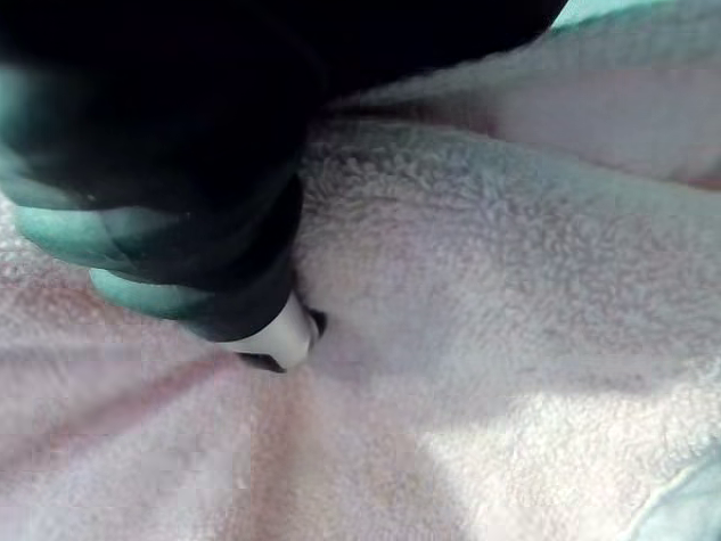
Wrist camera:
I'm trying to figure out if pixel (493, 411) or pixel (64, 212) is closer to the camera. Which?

pixel (64, 212)

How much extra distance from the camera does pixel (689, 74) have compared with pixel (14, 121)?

approximately 6.8cm

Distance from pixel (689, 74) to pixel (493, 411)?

approximately 12.0cm

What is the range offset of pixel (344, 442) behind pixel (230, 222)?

approximately 4.2cm

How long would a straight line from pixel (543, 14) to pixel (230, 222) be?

approximately 9.4cm

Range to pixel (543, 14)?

approximately 9.0cm

